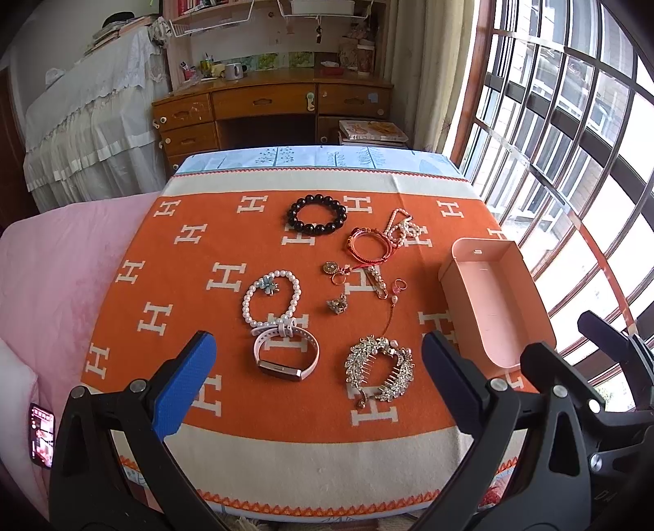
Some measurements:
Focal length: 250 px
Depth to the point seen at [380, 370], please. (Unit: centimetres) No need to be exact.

24

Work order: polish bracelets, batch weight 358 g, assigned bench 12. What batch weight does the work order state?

The work order states a batch weight of 358 g.

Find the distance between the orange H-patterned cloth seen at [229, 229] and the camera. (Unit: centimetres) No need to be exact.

37

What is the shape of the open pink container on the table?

Rectangular with rounded corners

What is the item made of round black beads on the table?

A beaded bracelet

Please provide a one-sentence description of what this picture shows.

Several bracelets and other pieces of jewellery lie beside an open pink box on a cloth-covered table in a room with a barred window, with black gripper jaws visible in the foreground.

